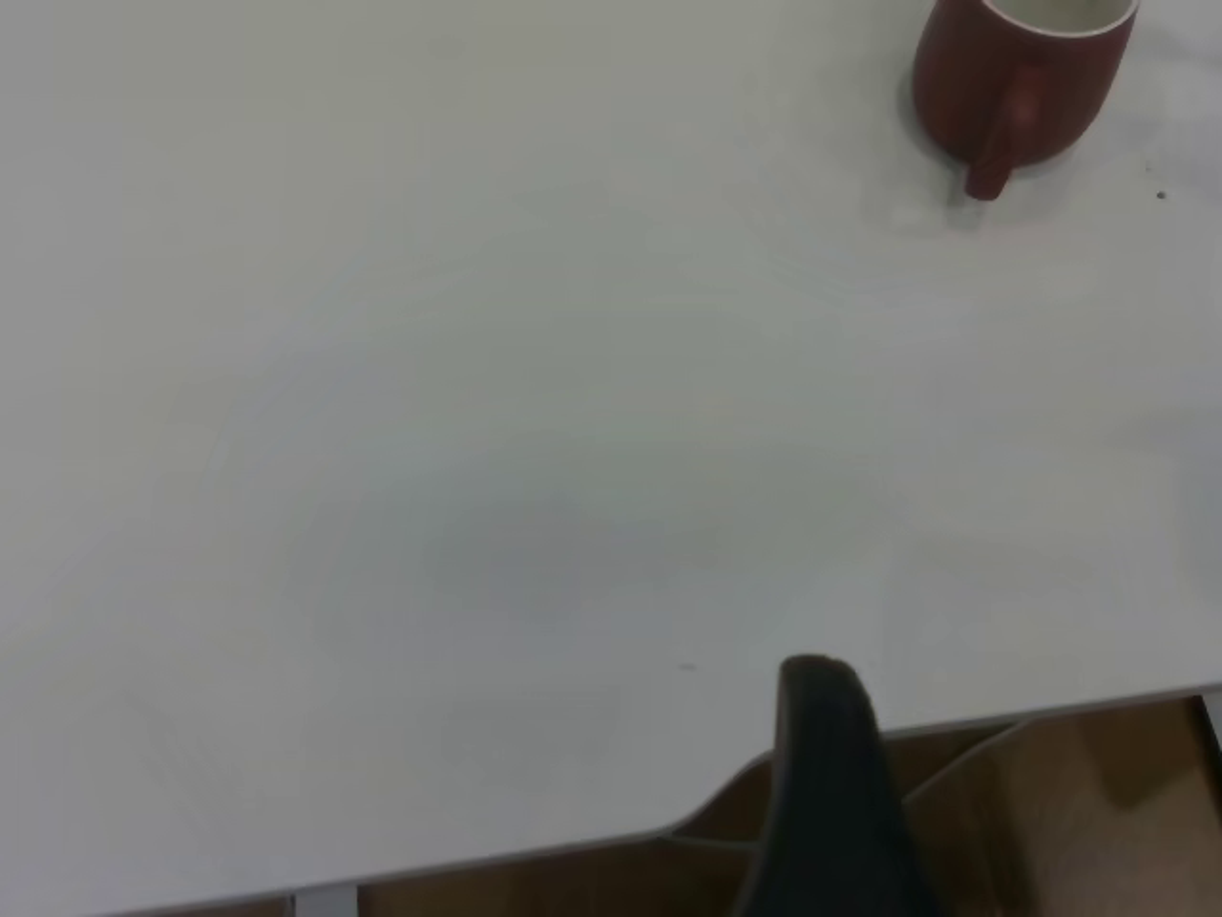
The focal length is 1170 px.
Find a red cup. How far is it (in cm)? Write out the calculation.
Location: (1022, 77)
Opposite edges: (913, 100), (1104, 100)
Size in pixels = 1104 - 913 = 191 px
Actual size ~ 8.7 cm
Depth = focal length * actual size / size in pixels = 1170 * 8.7 / 191 = 53.3 cm
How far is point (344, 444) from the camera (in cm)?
50.6
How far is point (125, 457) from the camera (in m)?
0.501
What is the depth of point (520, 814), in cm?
44.2
